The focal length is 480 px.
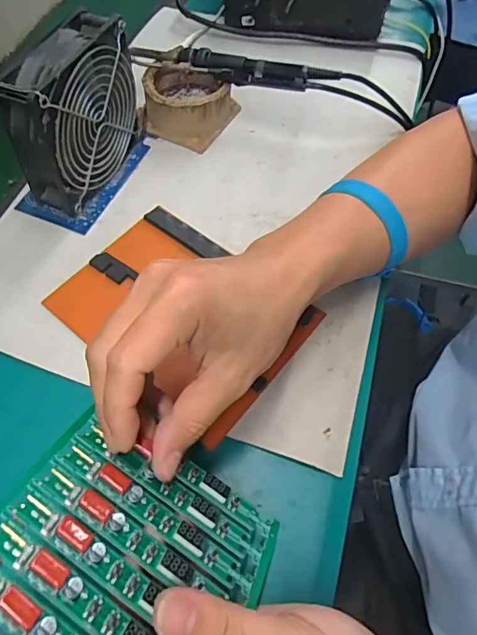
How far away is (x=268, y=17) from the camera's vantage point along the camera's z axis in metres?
0.531

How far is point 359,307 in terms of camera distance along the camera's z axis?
36.4 cm

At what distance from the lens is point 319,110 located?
478 mm

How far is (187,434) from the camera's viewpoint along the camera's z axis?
24.7cm

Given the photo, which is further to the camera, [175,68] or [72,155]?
[175,68]

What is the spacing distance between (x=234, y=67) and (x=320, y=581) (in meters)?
0.401

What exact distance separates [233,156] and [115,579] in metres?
0.363

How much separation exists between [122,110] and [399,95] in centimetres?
29.4

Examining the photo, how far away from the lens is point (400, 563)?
500 millimetres

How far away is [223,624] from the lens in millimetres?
203

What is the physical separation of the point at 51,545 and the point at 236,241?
0.262 meters

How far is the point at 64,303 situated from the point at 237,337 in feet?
0.585

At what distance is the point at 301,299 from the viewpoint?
273 mm

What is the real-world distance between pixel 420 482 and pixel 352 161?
280 millimetres

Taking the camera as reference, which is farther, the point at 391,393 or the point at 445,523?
the point at 391,393

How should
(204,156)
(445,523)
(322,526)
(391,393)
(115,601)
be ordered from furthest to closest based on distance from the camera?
(391,393), (204,156), (445,523), (322,526), (115,601)

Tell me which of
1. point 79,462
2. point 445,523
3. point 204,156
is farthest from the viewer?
point 204,156

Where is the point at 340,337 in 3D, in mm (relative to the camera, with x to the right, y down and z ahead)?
(71, 13, 355)

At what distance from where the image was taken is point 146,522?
0.775 ft

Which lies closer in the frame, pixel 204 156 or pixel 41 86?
pixel 41 86

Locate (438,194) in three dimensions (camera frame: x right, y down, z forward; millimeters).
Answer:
(136, -86, 341)

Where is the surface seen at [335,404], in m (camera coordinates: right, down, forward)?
(0.063, 0.056, 0.331)

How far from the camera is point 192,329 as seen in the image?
22.6cm
